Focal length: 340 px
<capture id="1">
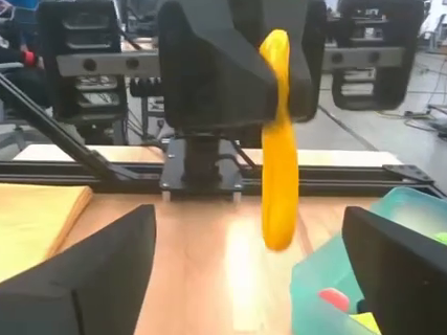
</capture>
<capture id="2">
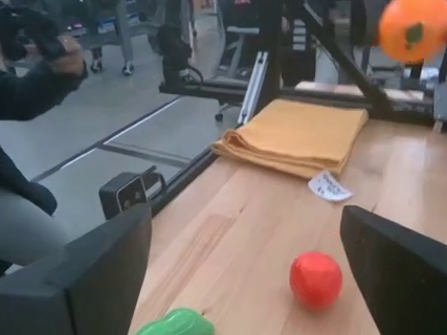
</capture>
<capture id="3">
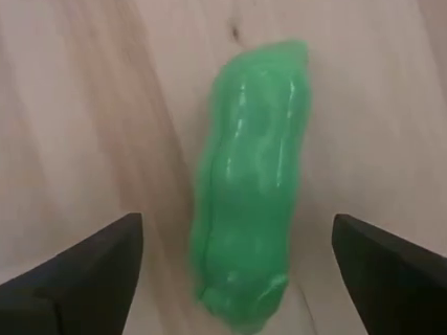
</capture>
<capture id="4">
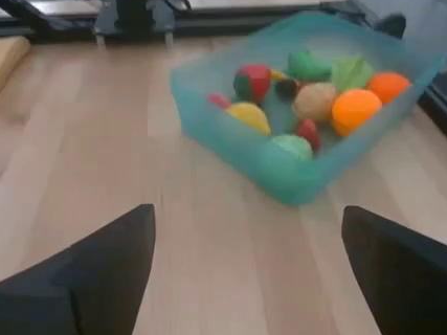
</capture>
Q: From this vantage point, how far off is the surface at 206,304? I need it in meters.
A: 0.248 m
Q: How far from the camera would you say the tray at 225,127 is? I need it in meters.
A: 0.320 m
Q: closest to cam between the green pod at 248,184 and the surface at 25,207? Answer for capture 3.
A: the green pod at 248,184
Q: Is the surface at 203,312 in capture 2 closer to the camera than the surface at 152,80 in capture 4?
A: yes
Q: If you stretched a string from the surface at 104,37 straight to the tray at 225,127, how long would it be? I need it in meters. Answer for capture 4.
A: 0.316 m
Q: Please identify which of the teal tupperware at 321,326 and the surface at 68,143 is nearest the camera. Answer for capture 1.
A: the teal tupperware at 321,326
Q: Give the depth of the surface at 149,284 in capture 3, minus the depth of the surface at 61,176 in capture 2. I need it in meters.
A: -2.179 m
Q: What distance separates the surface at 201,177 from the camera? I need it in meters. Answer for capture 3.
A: 0.097 m
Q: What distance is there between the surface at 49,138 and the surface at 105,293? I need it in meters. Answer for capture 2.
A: 3.156 m
